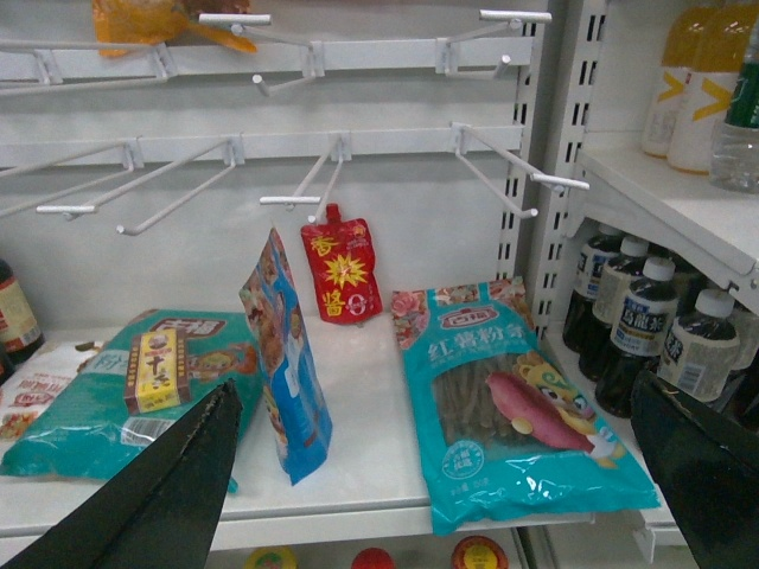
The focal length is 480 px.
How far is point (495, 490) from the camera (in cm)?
42.3
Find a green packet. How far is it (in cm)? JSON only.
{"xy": [89, 424], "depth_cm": 45.8}
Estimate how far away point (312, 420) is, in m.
0.465
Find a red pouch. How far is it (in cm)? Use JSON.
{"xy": [342, 272], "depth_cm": 68.9}
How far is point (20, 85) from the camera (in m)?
0.548
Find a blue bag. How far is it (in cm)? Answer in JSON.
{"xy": [285, 356], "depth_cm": 40.5}
